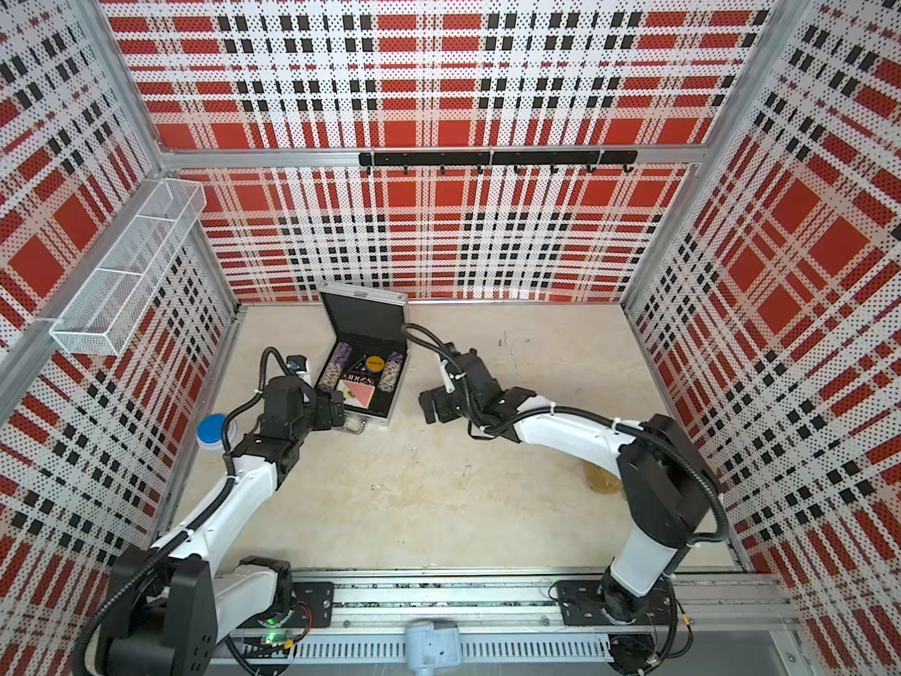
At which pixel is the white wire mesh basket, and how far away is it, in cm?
(103, 318), 69.3 cm
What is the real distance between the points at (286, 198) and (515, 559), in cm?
93.8
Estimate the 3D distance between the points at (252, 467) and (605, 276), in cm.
106.6
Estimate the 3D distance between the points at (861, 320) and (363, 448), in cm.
89.3
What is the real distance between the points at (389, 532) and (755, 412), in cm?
75.5
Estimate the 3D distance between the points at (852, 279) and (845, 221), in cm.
9.0
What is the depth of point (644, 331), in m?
1.196
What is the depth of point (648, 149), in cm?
90.8
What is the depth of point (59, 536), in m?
0.664
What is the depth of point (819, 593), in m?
0.693
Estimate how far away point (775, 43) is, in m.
0.743
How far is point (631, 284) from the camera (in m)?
1.218
